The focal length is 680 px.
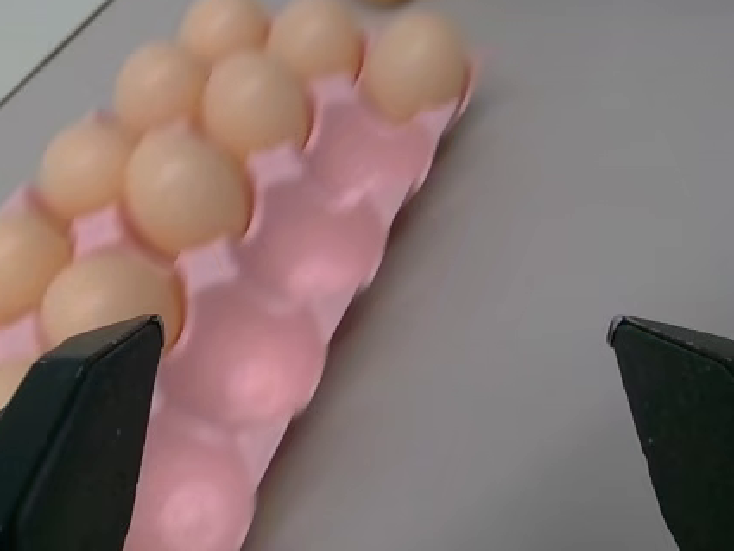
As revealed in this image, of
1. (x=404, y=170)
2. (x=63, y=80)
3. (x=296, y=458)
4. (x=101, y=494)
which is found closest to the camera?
(x=101, y=494)

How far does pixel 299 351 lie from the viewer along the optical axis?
201 millimetres

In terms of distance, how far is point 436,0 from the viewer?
1.108 feet

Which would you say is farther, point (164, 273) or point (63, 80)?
point (63, 80)

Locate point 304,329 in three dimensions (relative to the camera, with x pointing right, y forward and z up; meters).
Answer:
(-0.018, 0.199, -0.016)

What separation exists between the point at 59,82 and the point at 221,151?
15.8 cm

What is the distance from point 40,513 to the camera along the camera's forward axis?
0.06 m

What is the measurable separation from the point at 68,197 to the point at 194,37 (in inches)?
3.74

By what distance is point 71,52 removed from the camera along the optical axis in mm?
344

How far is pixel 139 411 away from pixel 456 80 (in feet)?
0.66

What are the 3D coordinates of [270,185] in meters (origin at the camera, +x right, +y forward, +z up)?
(-0.032, 0.226, 0.030)

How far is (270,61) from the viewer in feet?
0.80

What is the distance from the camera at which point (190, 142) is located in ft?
0.72

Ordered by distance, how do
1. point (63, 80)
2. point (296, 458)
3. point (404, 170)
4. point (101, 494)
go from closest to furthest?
point (101, 494) < point (296, 458) < point (404, 170) < point (63, 80)

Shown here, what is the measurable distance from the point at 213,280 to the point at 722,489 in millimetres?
154

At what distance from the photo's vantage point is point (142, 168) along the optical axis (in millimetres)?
213

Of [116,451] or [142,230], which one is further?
[142,230]

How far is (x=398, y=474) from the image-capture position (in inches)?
7.68

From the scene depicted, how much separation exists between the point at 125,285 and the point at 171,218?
3.0 centimetres

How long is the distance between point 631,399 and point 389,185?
0.13 m

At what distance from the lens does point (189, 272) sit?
0.21 meters

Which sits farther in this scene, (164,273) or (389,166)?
(389,166)

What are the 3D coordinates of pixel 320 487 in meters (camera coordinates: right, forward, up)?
(-0.014, 0.196, -0.062)
